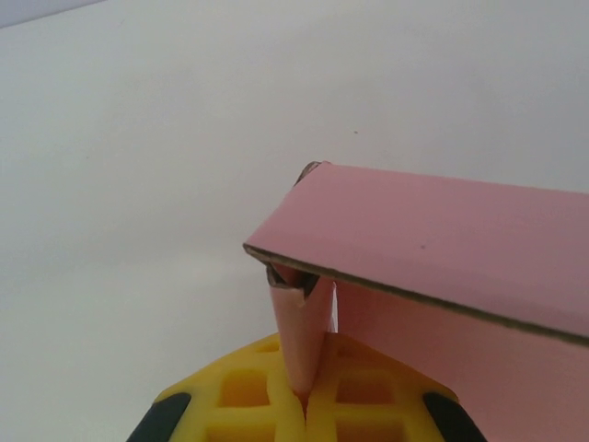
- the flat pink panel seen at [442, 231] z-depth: 0.058 m
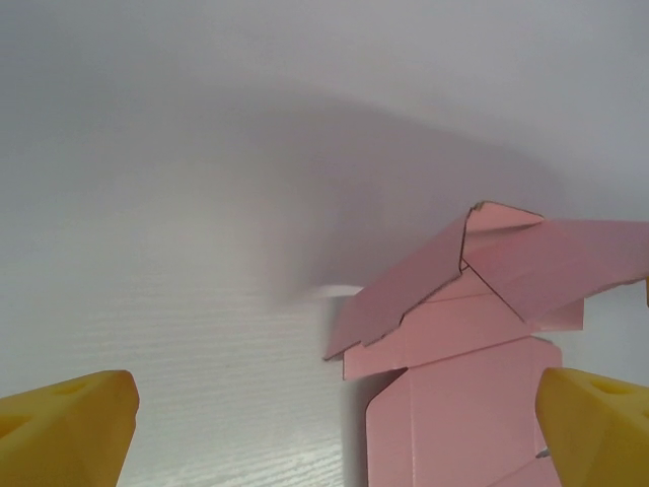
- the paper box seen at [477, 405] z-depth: 0.289 m
